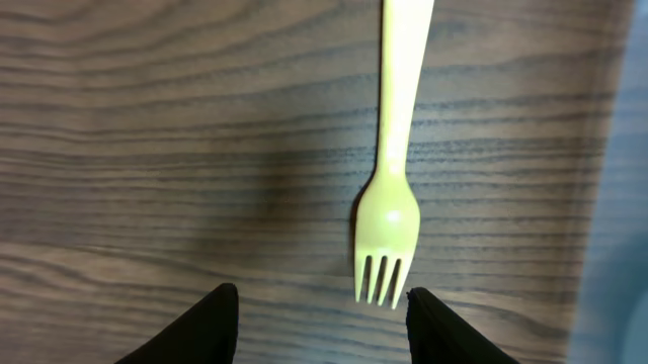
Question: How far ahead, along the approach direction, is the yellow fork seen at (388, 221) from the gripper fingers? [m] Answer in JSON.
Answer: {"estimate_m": 0.047}

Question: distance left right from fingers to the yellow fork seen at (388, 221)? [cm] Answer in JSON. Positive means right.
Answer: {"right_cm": 2.8}

